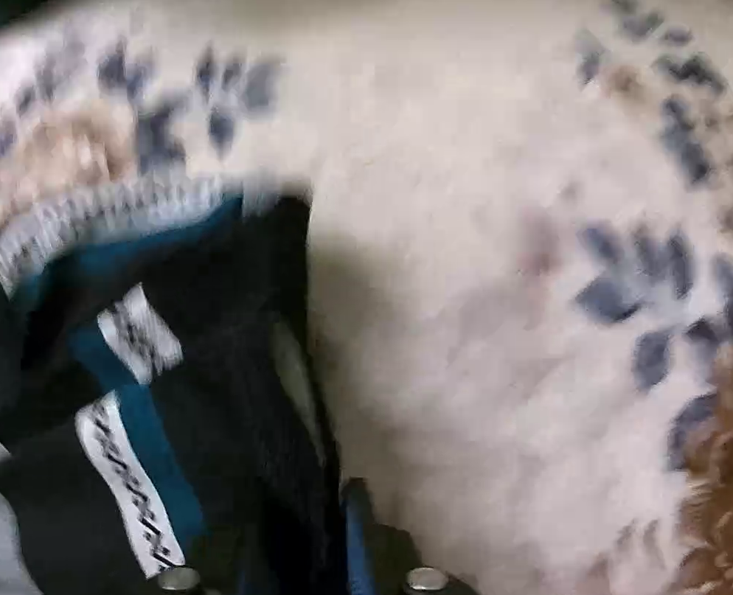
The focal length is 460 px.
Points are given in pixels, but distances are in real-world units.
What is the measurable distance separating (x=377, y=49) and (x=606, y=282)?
145mm

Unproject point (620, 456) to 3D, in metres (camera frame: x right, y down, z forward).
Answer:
(0.102, 0.056, 0.150)

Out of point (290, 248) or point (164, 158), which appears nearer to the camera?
point (290, 248)

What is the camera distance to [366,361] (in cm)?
16.7

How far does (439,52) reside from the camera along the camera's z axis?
0.637 feet

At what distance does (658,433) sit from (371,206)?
148mm

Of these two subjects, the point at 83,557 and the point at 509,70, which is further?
the point at 509,70

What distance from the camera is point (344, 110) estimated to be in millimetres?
191

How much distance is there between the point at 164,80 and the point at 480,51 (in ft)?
0.521

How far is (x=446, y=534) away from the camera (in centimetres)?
15.0

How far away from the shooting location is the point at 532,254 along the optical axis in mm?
170

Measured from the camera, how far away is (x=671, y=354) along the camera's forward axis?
157 mm

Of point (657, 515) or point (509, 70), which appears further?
point (509, 70)

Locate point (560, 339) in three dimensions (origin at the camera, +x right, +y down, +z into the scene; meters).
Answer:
(0.074, 0.014, 0.162)

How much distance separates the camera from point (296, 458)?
0.118 m

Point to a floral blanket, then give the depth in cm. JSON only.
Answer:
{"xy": [489, 206], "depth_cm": 17.6}

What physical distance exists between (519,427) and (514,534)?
41 mm

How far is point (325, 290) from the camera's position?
0.174m
